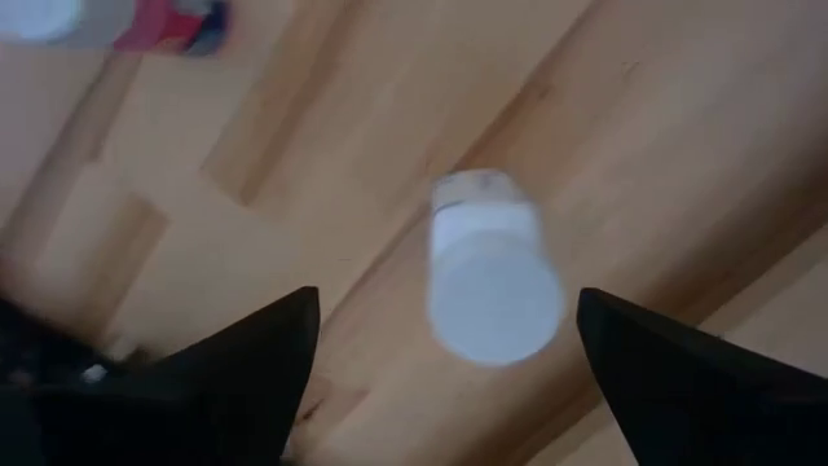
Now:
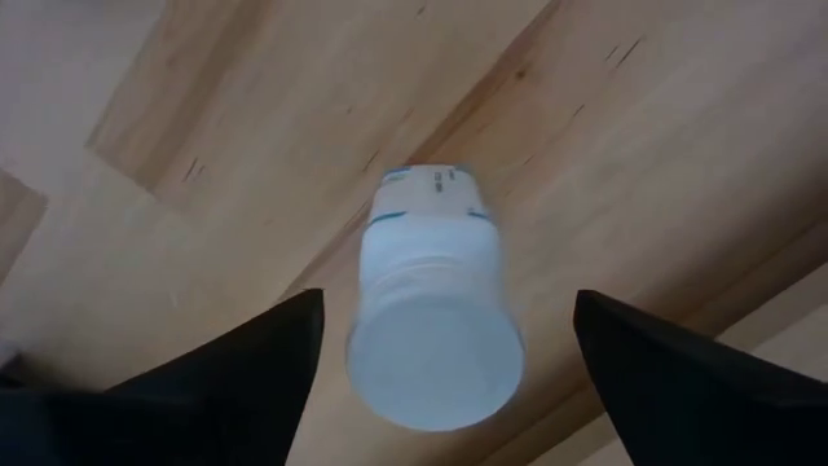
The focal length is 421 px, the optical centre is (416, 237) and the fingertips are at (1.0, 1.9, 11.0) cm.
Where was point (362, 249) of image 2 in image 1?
[431, 231]
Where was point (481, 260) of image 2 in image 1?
[524, 233]
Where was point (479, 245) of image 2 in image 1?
[521, 222]
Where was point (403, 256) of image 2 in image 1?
[464, 232]
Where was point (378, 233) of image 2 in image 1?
[444, 217]
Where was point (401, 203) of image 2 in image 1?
[458, 196]
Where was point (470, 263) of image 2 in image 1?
[515, 234]
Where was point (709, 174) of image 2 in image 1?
[705, 169]
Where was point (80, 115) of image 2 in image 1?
[196, 149]
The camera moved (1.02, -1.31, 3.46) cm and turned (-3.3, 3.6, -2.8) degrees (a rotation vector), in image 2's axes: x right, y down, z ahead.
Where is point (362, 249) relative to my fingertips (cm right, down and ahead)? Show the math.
In image 1: (431, 231)
Lens distortion: small
With the camera's turn undone = (431, 231) rotated by (3.3, -3.6, 2.8) degrees = (405, 207)
Disparity in x = 405 − 362 = 43 px
Pixels from centre = 405 − 416 = -11 px
Depth = (focal length × move right − pixels from centre × move ahead) / disparity = (421 × 1.02 − (-11) × 3.46) / 43 = (429.42 − (-38.06)) / 43 = 467.48 / 43 = 10.9 cm
Right of the camera = (x − centre x) × depth / focal length = (362 − 416) × 10.9 / 421 = -1.4 cm
Down from the camera = (y − centre y) × depth / focal length = (249 − 237) × 10.9 / 421 = 0.3 cm
From the fingertips = (right, down, depth) − fingertips = (-1.4, 0.3, 10.9) − (1.0, 1.9, 11.0) = (-2.4, -1.6, -0.1) cm
Between the fingers? maybe
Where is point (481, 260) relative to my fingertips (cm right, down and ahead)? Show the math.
In image 1: (524, 233)
Lens distortion: small
With the camera's turn undone = (524, 233) rotated by (3.3, -3.6, 2.8) degrees = (497, 214)
Disparity in y = 214 − 260 = -46 px
Pixels from centre = 214 − 237 = -23 px
Depth = (focal length × move down − pixels from centre × move ahead) / disparity = (421 × (-1.31) − (-23) × 3.46) / (-46) = (-551.51 − (-79.58)) / (-46) = -471.93 / (-46) = 10.3 cm
Right of the camera = (x − centre x) × depth / focal length = (481 − 416) × 10.3 / 421 = 1.6 cm
Down from the camera = (y − centre y) × depth / focal length = (260 − 237) × 10.3 / 421 = 0.6 cm
From the fingertips = (right, down, depth) − fingertips = (1.6, 0.6, 10.3) − (1.0, 1.9, 11.0) = (0.6, -1.3, -0.7) cm
Between the fingers? maybe
